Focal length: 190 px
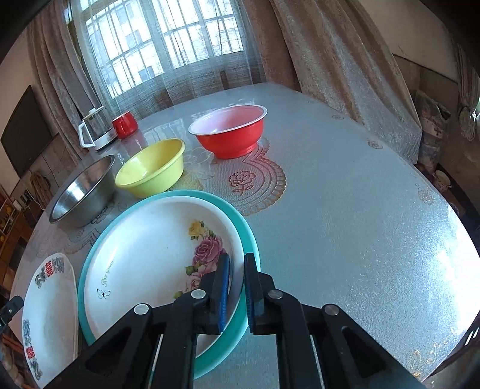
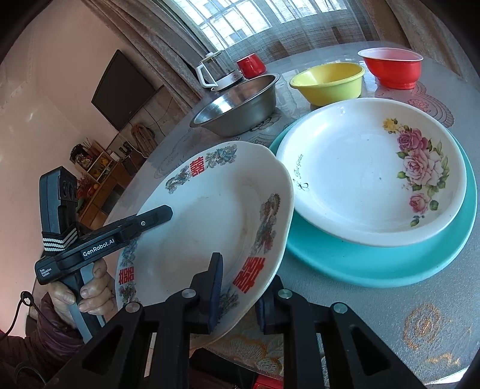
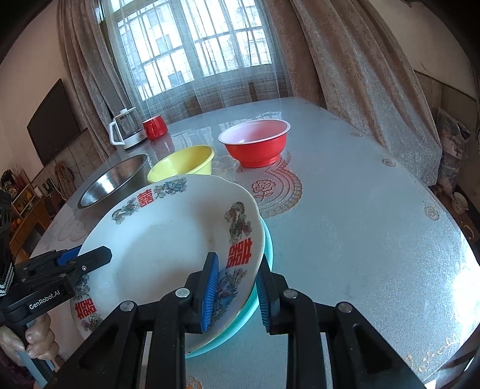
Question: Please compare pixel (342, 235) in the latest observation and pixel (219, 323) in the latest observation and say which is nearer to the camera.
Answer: pixel (219, 323) in the latest observation

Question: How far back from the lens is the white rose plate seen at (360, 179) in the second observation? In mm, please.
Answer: 114 mm

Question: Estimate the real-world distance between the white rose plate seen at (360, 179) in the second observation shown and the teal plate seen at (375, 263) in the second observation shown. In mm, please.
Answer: 64 mm

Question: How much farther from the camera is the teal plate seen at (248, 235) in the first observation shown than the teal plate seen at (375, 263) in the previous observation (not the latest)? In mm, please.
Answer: 54 mm

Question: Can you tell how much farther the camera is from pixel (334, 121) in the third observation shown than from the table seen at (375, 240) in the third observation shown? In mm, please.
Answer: 252 mm

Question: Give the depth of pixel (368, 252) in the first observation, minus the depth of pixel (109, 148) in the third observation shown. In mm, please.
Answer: -1010 mm

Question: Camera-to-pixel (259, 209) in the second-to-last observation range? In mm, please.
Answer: 132 mm

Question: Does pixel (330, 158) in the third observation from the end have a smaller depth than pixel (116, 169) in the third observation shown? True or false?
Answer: true

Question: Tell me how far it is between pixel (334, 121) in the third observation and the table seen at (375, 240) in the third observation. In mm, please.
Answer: 383 mm

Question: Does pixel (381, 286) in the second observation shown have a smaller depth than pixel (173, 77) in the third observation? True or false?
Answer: true

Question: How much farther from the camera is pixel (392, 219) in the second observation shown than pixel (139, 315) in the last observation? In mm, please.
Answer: 21 mm

